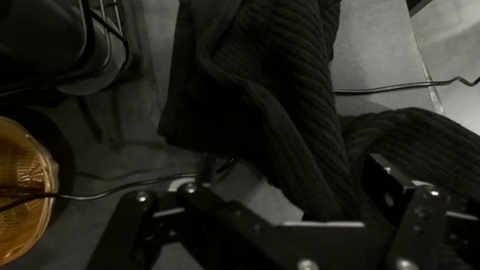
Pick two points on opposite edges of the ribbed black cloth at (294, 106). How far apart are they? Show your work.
True size ≈ 26.0 cm
Endpoints: (168, 94), (456, 122)
Size in the image = √((456 - 168)² + (122 - 94)²) = 289 px
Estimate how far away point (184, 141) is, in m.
0.295
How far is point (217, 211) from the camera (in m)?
0.093
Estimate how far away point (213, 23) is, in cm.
24.0
